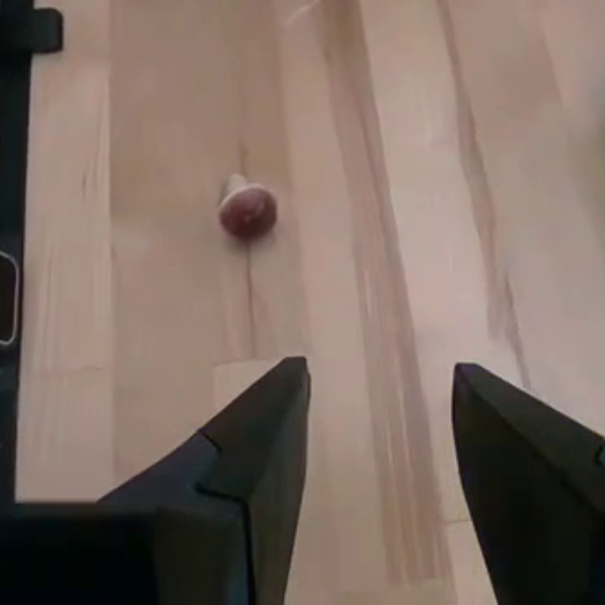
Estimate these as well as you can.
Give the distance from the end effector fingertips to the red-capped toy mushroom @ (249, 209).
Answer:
17.0 centimeters
